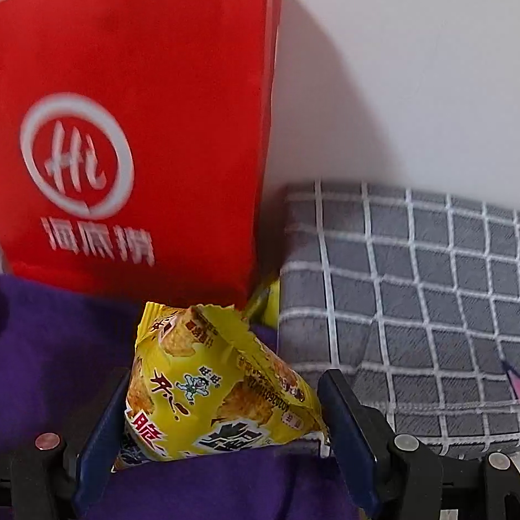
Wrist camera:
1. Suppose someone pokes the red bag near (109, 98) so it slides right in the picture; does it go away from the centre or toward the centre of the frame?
toward the centre
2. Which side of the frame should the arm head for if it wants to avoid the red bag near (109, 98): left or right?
right
